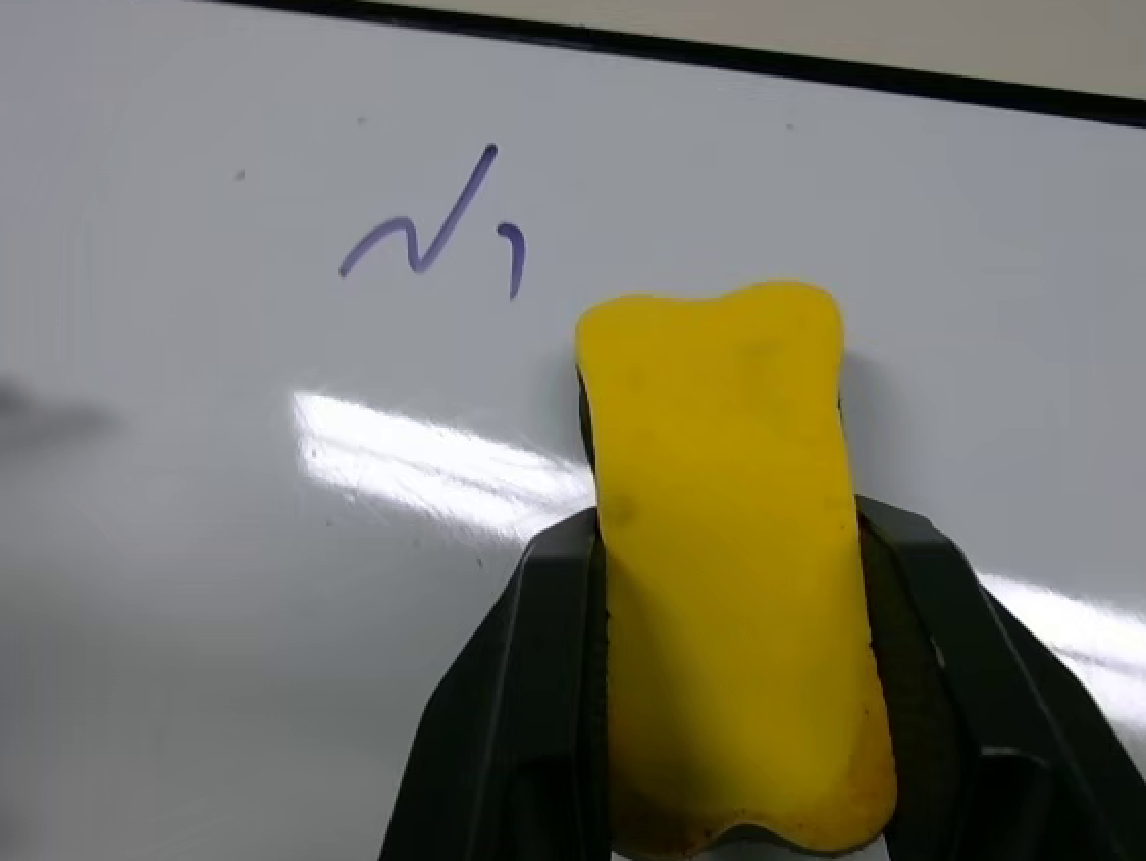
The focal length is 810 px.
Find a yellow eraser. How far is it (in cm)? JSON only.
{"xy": [745, 696], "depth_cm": 8.3}
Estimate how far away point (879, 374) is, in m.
0.118
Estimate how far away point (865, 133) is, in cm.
13.2
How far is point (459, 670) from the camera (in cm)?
7.1
